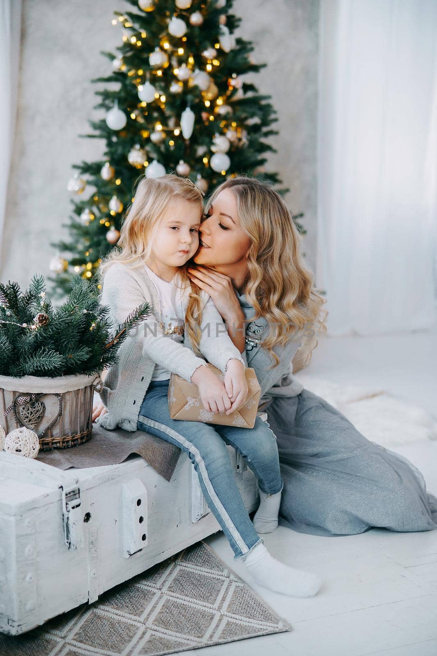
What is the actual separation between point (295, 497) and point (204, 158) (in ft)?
6.60

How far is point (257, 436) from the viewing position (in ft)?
5.09

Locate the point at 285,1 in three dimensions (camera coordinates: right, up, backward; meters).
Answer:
(0.53, 2.58, -4.75)

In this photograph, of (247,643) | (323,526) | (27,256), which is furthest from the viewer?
(27,256)

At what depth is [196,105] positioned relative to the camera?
10.6 ft

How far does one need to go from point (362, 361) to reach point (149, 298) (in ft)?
8.96

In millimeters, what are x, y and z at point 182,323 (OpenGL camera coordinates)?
(-99, 13, -1678)

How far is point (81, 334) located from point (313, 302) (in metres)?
0.81

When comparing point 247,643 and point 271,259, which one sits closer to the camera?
point 247,643

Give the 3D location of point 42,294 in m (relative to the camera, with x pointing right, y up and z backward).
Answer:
(-0.42, 0.08, -1.42)

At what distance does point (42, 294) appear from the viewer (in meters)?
1.43

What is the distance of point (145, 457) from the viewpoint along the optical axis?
1.37 metres

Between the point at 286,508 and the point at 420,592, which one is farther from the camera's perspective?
the point at 286,508

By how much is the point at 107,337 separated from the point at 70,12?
3744 millimetres

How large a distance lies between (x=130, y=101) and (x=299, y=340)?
195cm

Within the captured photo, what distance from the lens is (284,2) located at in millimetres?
4745

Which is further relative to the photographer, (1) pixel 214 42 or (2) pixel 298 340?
(1) pixel 214 42

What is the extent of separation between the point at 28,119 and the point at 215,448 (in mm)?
3643

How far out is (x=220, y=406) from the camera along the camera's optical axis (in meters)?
1.42

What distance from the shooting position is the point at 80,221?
3.98m

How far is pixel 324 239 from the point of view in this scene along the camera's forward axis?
502cm

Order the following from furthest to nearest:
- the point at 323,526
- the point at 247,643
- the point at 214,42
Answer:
the point at 214,42 > the point at 323,526 > the point at 247,643

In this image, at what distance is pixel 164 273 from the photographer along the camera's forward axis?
1.71m
